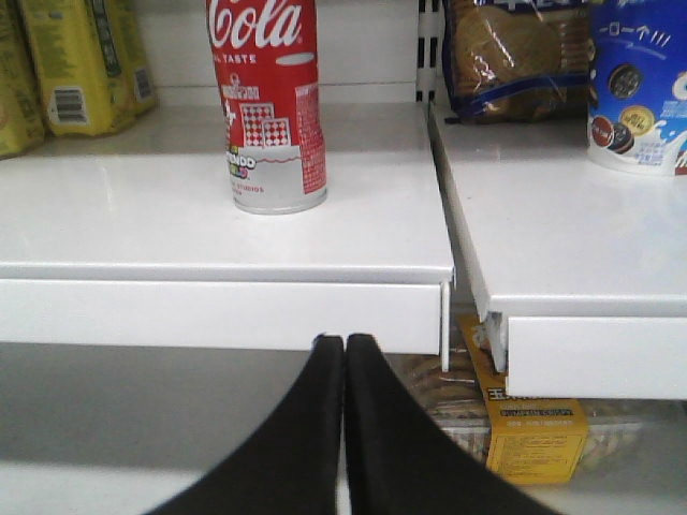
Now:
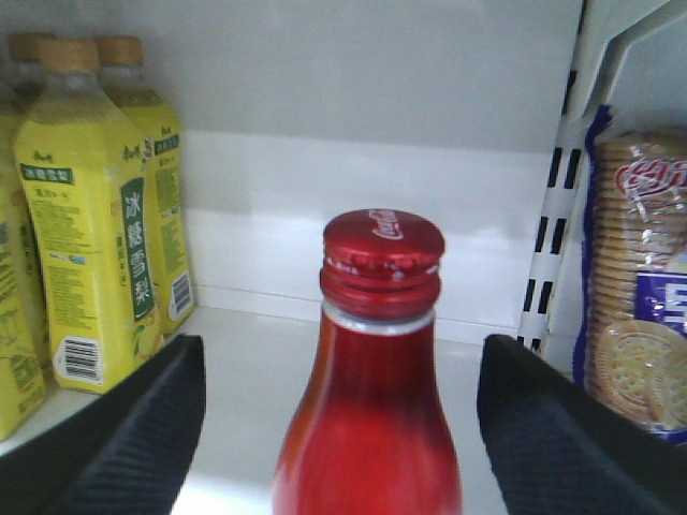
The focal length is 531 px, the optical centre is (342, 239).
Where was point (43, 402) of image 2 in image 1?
[44, 142]
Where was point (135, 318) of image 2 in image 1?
[108, 74]
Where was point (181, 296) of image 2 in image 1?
[143, 86]
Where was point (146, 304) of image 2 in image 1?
[115, 67]
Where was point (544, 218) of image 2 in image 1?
out of view
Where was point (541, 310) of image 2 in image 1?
[432, 64]
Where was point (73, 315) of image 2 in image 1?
[58, 67]
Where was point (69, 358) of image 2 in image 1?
[59, 106]
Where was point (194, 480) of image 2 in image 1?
[169, 156]
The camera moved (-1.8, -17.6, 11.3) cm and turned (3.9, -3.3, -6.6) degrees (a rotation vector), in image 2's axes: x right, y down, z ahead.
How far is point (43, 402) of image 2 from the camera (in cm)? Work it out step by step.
In image 1: (44, 142)
Lens distortion: small
Corrected for the turn = (44, 142) rotated by (-3.9, 3.3, 6.6) degrees = (97, 151)
Disparity in y = 151 - 402 = -251 px
Pixels from centre = 151 - 239 = -88 px
Depth = (focal length * move down - pixels from centre * move ahead) / disparity = (531 * (-17.6) - (-88) * 11.3) / (-251) = (-9345.6 - (-994.4)) / (-251) = -8351.2 / (-251) = 33.3 cm
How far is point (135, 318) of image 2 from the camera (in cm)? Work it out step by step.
In image 1: (108, 74)
Lens distortion: small
Corrected for the turn = (108, 74) rotated by (-3.9, 3.3, 6.6) degrees = (165, 93)
Disparity in y = 93 - 318 = -225 px
Pixels from centre = 93 - 239 = -146 px
Depth = (focal length * move down - pixels from centre * move ahead) / disparity = (531 * (-17.6) - (-146) * 11.3) / (-225) = (-9345.6 - (-1649.8)) / (-225) = -7695.8 / (-225) = 34.2 cm
